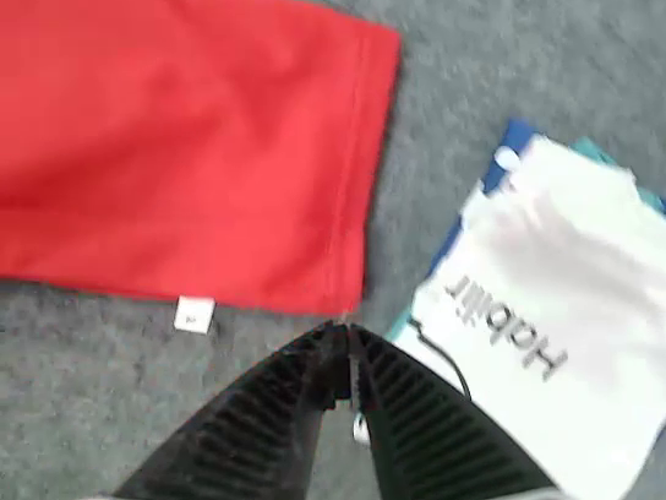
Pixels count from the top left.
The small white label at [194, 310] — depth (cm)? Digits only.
25.8
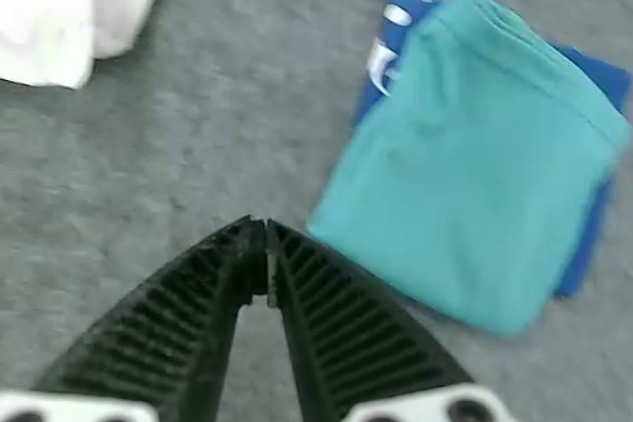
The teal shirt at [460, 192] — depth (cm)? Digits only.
31.4
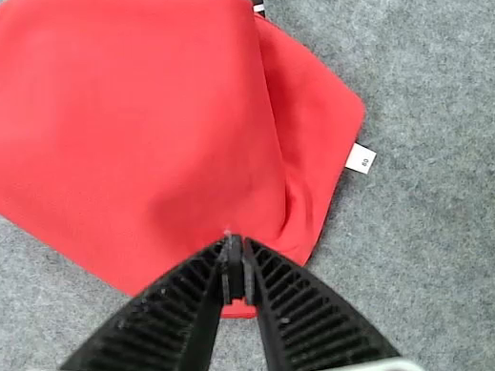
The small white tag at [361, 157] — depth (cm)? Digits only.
25.7
